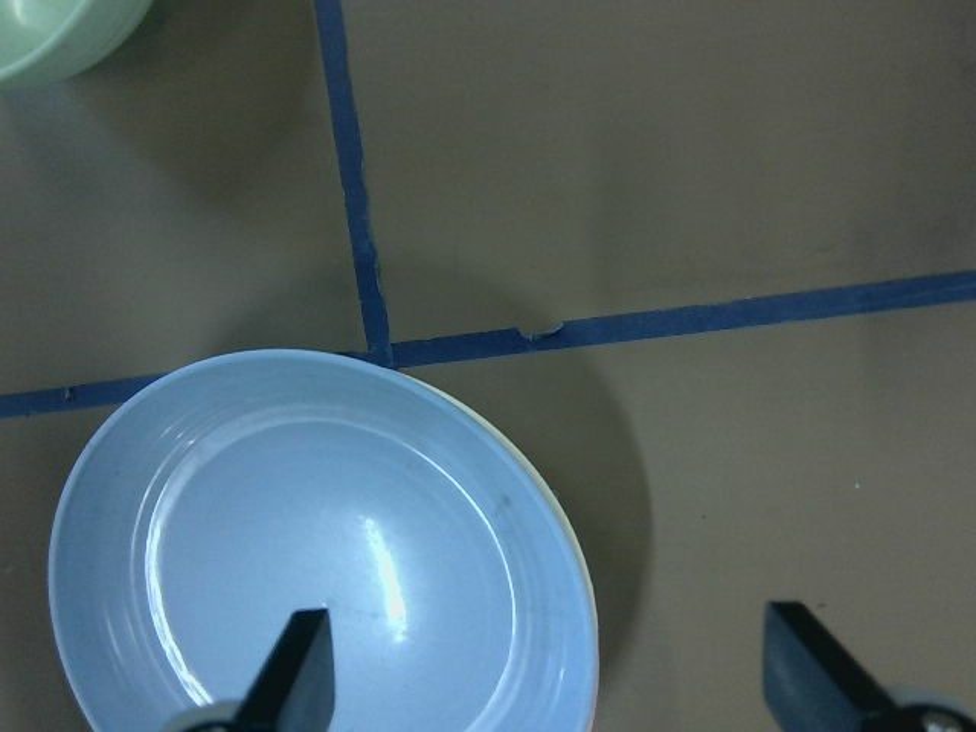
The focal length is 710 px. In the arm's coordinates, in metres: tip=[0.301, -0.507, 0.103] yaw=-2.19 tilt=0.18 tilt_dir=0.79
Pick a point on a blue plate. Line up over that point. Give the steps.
Blue plate: pixel (266, 484)
Going straight down, the gripper lands at: (569, 515)
Gap right in the image ≈ -0.118 m
Gap up in the image ≈ 0.004 m
Image right, in the arm's axes = (cos(yaw), sin(yaw)) = (cos(-2.19), sin(-2.19)) = (-0.580, -0.814)
Image up, in the arm's axes = (-sin(yaw), cos(yaw)) = (0.814, -0.580)
Move = gap right · image right + gap up · image up = -0.118 · (-0.580, -0.814) + 0.004 · (0.814, -0.580) = (0.072, 0.094) m
Target = tip + move = (0.301, -0.507) + (0.072, 0.094) = (0.373, -0.413) m
Length of the move = √(0.072² + 0.094²) = 0.118 m
Lined up before moving (within 0.02 m)? 0.118 ≥ 0.02, so no
